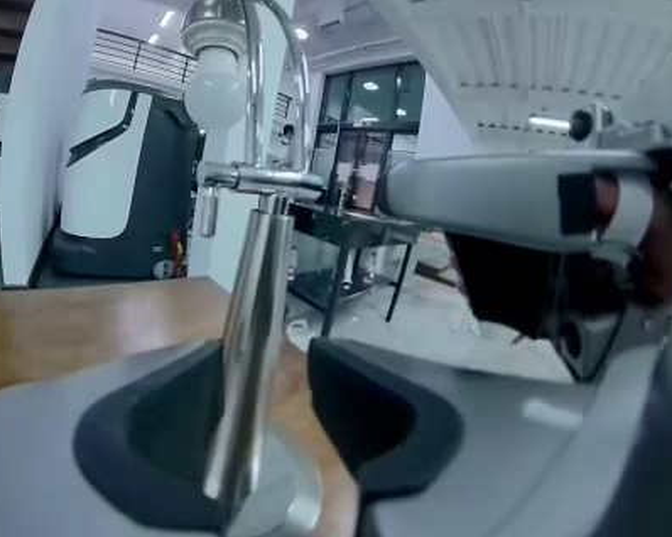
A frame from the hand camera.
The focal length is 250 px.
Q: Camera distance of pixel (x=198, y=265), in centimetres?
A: That's 104.3 cm.
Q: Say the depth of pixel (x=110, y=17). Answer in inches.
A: About 75.9 in.
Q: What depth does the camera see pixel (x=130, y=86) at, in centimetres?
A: Roughly 70.6 cm from the viewpoint.
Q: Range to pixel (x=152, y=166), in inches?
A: Close to 36.4 in.
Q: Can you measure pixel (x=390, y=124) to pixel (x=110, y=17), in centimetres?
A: They're about 632.9 cm apart.
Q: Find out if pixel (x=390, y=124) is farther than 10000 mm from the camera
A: No.
